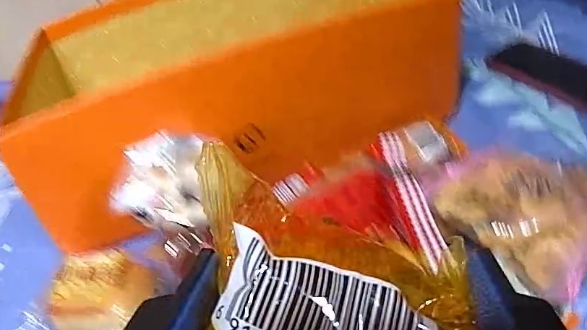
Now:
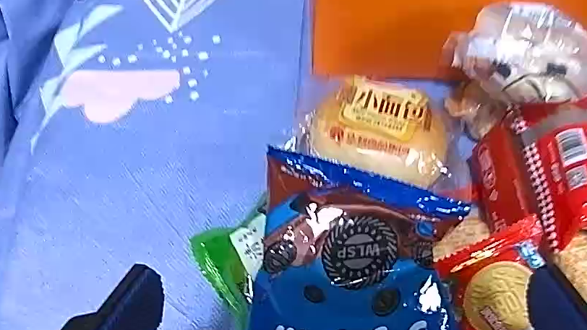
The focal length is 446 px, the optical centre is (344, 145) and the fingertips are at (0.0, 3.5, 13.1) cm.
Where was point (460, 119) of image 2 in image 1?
[171, 258]
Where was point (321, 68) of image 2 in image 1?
[69, 251]
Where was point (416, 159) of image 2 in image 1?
[113, 313]
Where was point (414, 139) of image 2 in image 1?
[108, 296]
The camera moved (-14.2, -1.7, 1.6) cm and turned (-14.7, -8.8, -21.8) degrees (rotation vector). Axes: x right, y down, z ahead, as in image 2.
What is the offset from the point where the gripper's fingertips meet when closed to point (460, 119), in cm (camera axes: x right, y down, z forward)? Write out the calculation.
In image 1: (171, 258)
Lens distortion: too large to triangulate
Depth by eye ≈ 26.0 cm
Right of the camera ≈ 7.0 cm
Down from the camera ≈ -1.5 cm
Offset = (right, down, depth) - fingertips = (7.0, -1.5, 26.0) - (0.0, 3.5, 13.1) = (7.0, -5.0, 12.9) cm
Between the fingers? no
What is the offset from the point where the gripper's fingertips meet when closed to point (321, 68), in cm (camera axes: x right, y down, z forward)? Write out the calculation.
In image 1: (69, 251)
Lens distortion: too large to triangulate
Depth by eye ≈ 28.7 cm
Right of the camera = (x - centre x) · depth / focal length = (321 - 344) · 28.7 / 446 = -1.5 cm
Down from the camera = (y - centre y) · depth / focal length = (68 - 145) · 28.7 / 446 = -5.0 cm
Offset = (right, down, depth) - fingertips = (-1.5, -5.0, 28.7) - (0.0, 3.5, 13.1) = (-1.5, -8.5, 15.6) cm
Between the fingers? no
